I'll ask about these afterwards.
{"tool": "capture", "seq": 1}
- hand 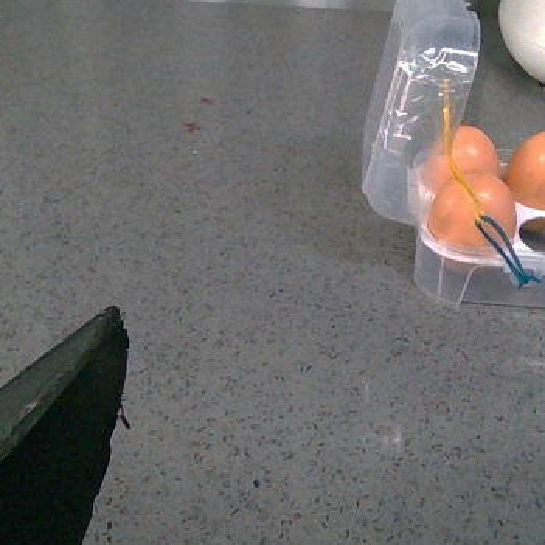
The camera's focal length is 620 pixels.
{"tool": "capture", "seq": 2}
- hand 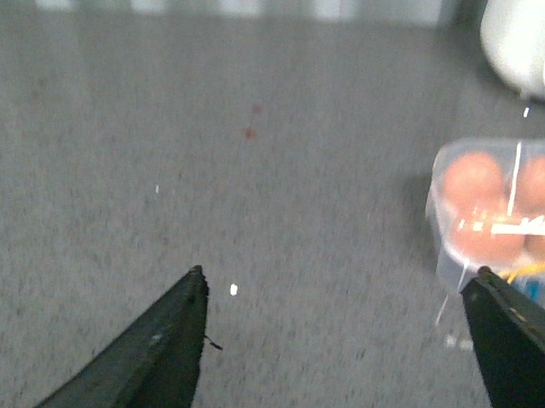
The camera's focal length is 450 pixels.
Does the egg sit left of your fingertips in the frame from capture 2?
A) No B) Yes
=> A) No
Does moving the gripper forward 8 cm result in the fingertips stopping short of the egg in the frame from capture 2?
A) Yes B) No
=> A) Yes
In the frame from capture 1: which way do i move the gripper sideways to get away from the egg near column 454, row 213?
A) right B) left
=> B) left
